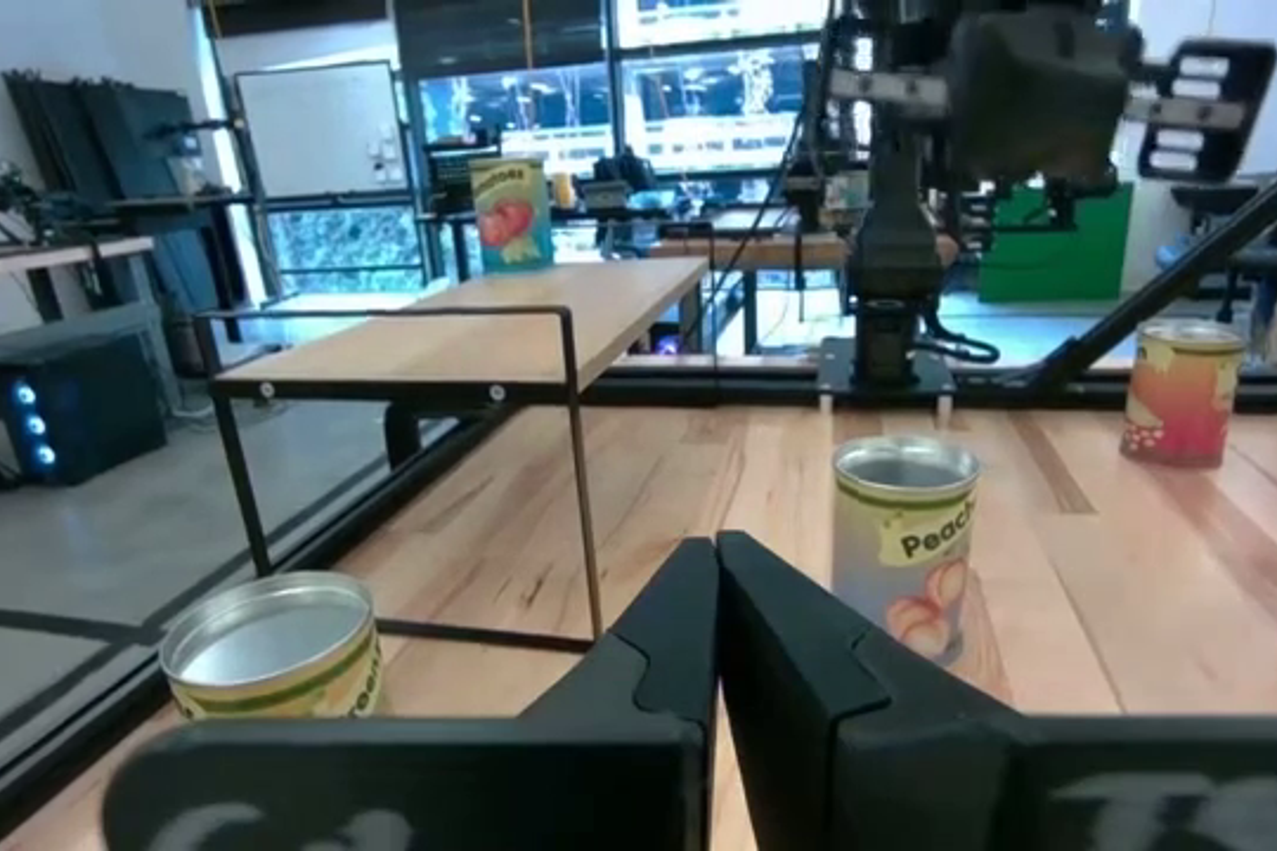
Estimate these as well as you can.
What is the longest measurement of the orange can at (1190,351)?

around 107 mm

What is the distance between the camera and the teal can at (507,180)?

around 641 mm

